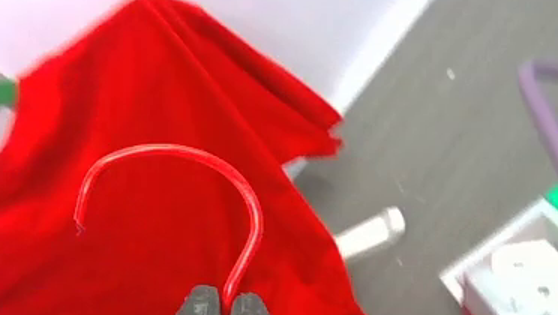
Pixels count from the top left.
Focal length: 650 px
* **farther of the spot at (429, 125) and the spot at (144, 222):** the spot at (429, 125)
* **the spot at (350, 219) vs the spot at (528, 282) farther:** the spot at (350, 219)
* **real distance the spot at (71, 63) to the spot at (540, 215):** 0.44 m
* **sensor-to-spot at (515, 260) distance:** 0.29 m
